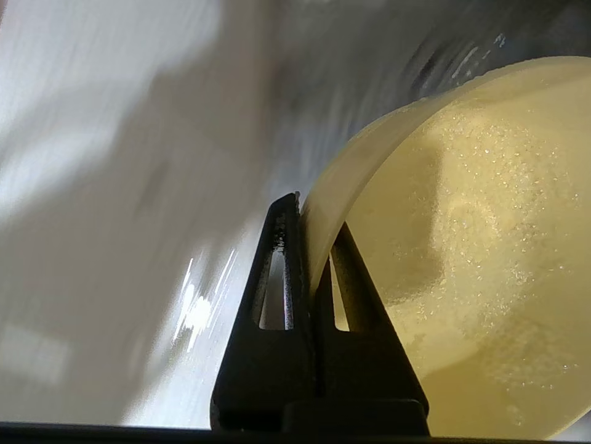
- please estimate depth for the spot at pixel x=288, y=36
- Around 0.240 meters.
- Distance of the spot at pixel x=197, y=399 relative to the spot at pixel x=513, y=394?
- Around 0.185 meters.
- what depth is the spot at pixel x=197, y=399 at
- Around 0.253 meters.
